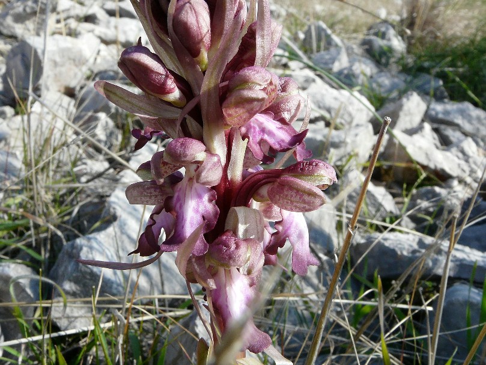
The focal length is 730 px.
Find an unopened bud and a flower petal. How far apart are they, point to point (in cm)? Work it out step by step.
Unopened bud: at (150, 74), depth ≈ 14.4 cm
Flower petal: at (237, 306), depth ≈ 15.0 cm
Gap in the image plane ≈ 5.0 cm
Depth gap = 15.0 − 14.4 = 0.6 cm
Distance = √(gap in the image plane² + depth gap²) = √(5.0² + 0.6²) = 5.0 cm
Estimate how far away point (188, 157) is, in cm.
14.2
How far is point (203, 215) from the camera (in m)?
0.145
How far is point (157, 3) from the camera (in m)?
0.151
